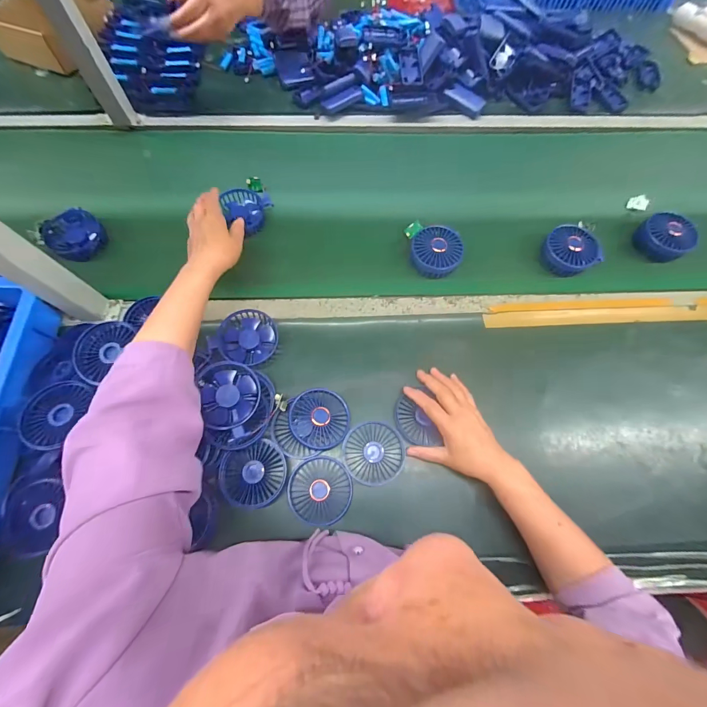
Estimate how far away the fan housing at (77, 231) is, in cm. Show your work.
Endpoints: (39, 236), (107, 236)
Physical size ≈ 12.3 cm
Apparent size = 107 - 39 = 68 px
Focal length ≈ 330 px
Depth = focal length × physical size / apparent size = 330 × 12.3 / 68 = 59.7 cm
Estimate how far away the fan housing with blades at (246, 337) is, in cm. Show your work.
Endpoints: (213, 338), (278, 337)
Physical size ≈ 9.9 cm
Apparent size = √((278 - 213)² + (338 - 337)²) = 65 px
Depth = focal length × physical size / apparent size = 330 × 9.9 / 65 = 50.3 cm
